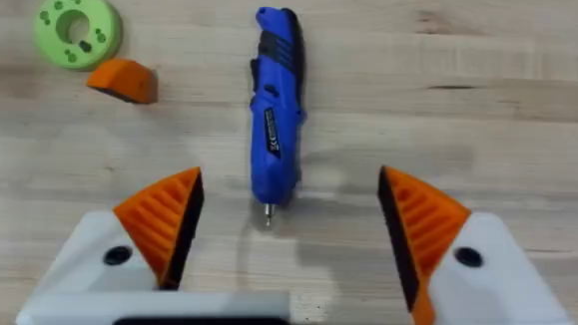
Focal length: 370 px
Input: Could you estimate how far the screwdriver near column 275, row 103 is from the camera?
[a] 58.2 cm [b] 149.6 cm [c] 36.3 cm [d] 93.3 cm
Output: c
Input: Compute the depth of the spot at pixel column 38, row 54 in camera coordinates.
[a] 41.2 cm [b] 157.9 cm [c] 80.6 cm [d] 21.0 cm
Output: a
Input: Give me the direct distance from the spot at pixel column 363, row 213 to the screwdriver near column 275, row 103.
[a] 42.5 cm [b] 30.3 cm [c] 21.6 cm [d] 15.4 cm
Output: d
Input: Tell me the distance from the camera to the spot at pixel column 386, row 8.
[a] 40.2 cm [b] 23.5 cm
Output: a
